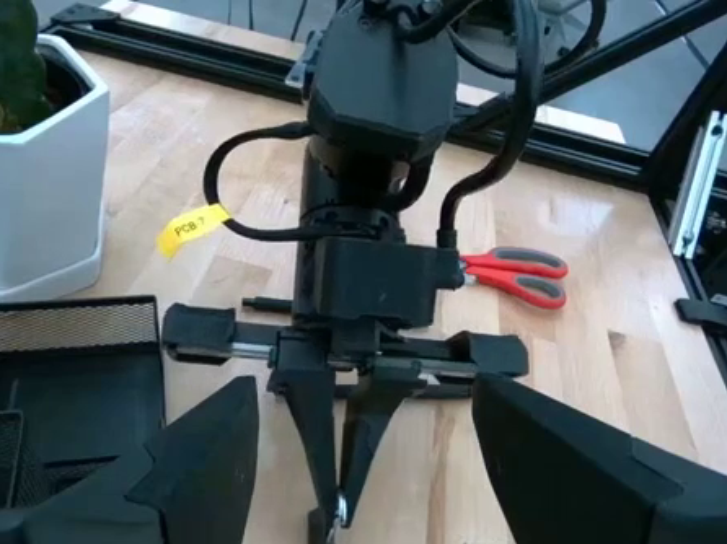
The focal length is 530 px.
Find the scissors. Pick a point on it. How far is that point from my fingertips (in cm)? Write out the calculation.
Where the fingertips would meet: pixel (362, 390), depth ≈ 11.0 cm
Scissors: pixel (522, 271), depth ≈ 45.7 cm
Ahead = object depth − fingertip depth = 45.7 − 11.0 = 34.7 cm
Right of the fingertips ≈ 17.1 cm
Down from the fingertips ≈ -4.3 cm
Total distance = √(ahead² + right² + down²) = √(34.7² + 17.1² + (-4.3)²) = 38.9 cm
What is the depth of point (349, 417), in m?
0.270
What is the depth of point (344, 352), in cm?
25.0
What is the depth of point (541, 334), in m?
0.422
